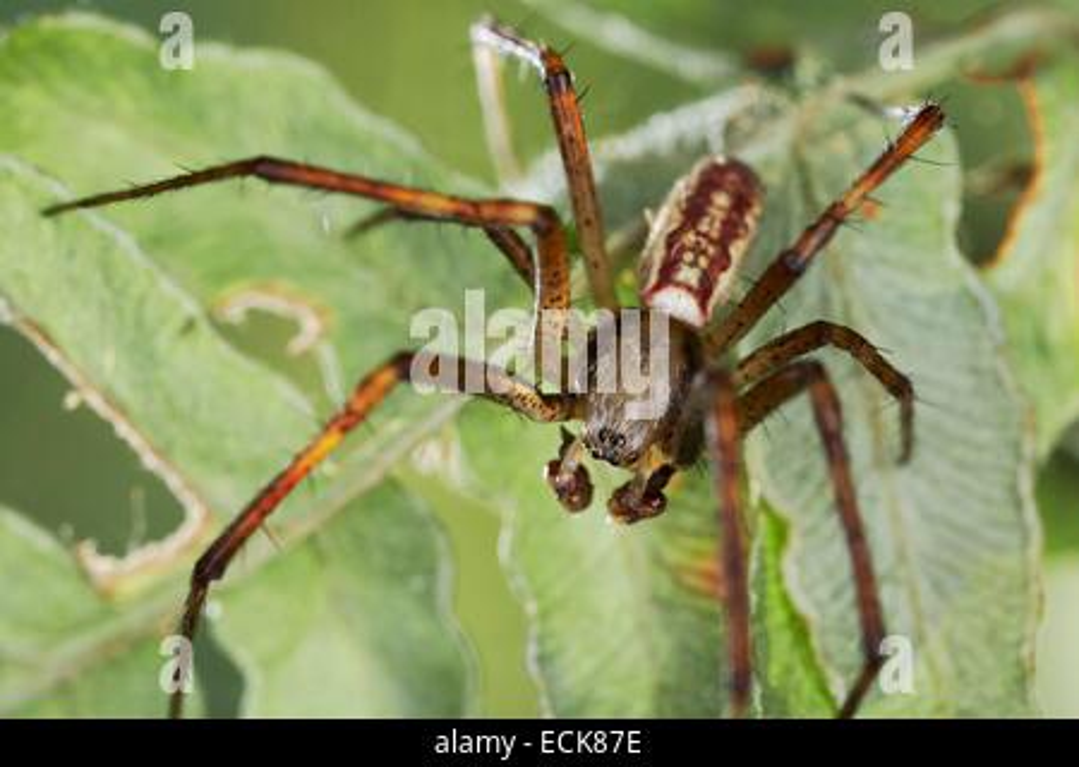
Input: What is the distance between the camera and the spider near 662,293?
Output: It's roughly 79 millimetres from the lens.
